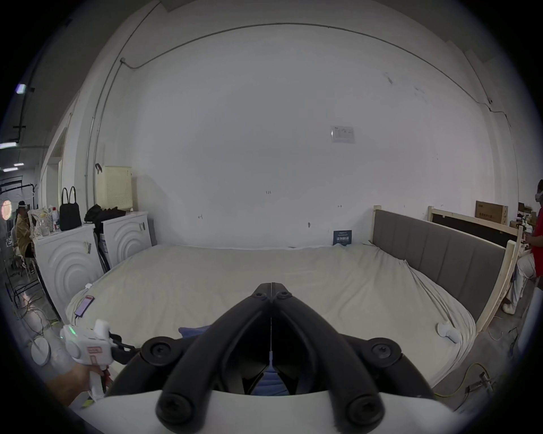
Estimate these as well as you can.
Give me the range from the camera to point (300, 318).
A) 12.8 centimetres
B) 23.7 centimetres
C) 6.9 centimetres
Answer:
C)
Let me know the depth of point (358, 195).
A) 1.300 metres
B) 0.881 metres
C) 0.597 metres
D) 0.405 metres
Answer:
A)
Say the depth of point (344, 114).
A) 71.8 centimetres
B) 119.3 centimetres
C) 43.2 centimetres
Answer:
B)
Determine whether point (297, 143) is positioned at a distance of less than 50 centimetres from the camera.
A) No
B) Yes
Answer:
A)
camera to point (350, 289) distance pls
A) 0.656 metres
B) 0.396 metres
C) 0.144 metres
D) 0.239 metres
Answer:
A)
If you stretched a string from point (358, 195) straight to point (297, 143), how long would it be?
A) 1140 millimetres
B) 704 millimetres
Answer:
B)
